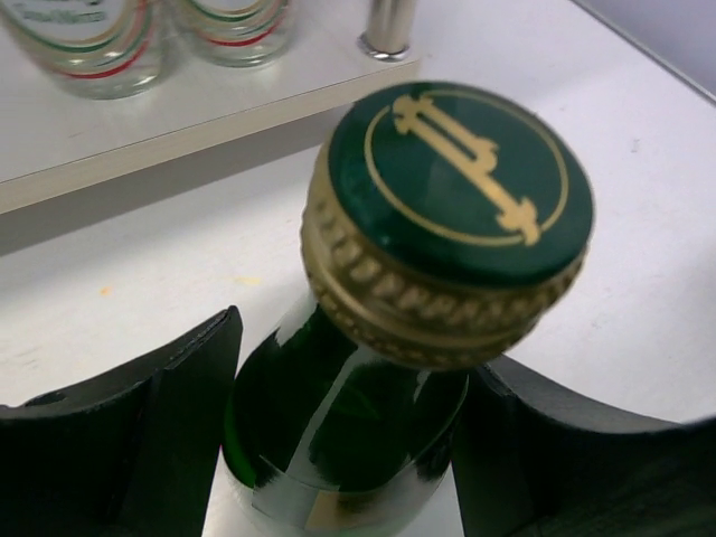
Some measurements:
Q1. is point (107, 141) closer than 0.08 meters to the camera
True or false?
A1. False

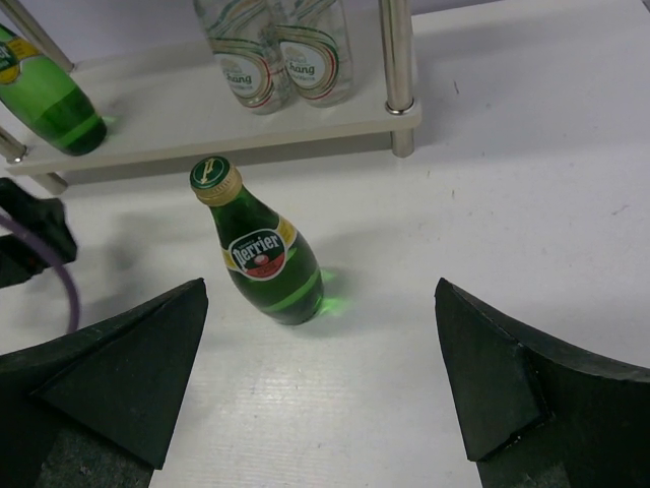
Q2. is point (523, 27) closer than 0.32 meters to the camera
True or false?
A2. False

